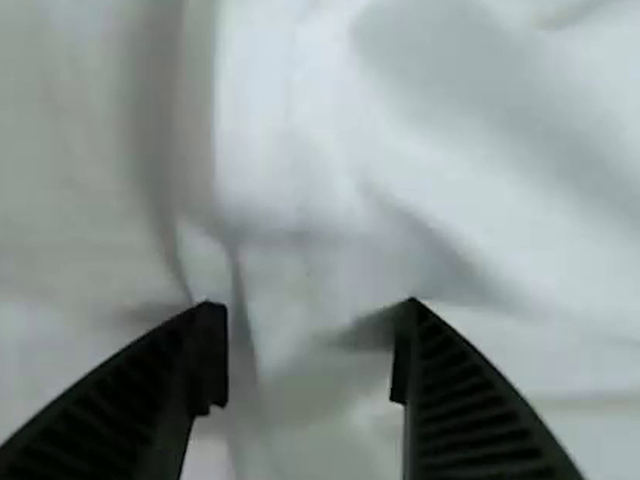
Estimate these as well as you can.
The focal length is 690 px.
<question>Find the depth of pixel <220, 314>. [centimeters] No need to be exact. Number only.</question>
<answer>13</answer>
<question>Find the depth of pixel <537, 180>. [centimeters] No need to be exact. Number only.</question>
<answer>14</answer>
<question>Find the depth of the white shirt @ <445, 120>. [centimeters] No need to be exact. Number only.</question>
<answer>14</answer>
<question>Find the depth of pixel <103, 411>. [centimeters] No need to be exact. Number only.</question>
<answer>10</answer>
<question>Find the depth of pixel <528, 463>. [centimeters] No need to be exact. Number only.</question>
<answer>9</answer>
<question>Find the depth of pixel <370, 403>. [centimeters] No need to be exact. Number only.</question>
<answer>15</answer>
